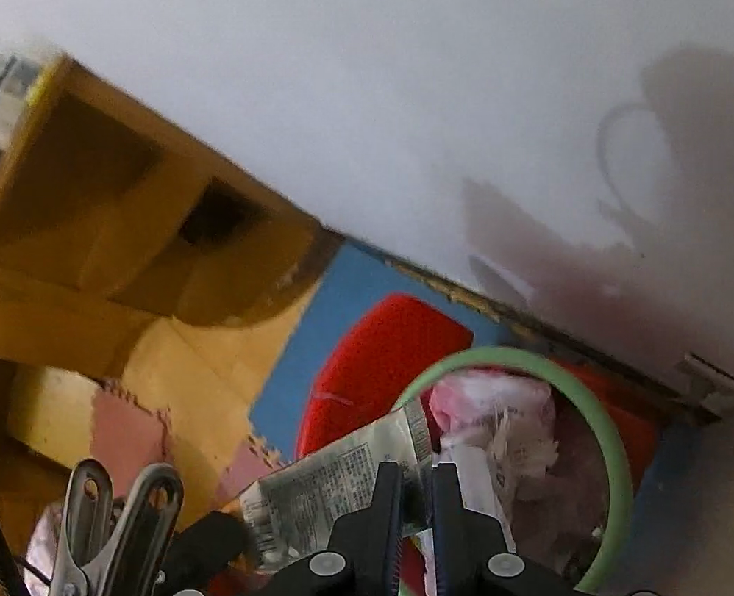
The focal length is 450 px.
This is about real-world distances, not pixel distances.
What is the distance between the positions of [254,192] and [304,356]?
0.457m

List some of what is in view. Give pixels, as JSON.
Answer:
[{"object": "tube", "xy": [332, 485]}]

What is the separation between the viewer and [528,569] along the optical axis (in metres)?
0.070

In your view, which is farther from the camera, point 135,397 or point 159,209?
point 135,397

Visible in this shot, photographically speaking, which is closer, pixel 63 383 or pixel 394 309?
pixel 394 309

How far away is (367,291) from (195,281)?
0.604m

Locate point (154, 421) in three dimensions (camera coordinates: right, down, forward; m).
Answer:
(-0.814, 0.433, 1.543)

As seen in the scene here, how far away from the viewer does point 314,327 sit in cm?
120.7

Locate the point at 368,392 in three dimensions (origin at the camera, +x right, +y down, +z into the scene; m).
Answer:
(0.001, 0.114, 0.541)

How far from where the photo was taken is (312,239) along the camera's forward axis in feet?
3.791

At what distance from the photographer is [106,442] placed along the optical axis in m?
1.741

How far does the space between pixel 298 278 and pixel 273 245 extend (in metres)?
0.119

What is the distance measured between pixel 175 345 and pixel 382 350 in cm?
127.8

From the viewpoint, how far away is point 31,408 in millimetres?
1770

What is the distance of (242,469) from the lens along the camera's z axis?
1.219 meters

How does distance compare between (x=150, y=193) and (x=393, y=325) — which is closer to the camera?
(x=393, y=325)

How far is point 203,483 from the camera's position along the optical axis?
1299 millimetres

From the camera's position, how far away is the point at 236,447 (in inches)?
49.37
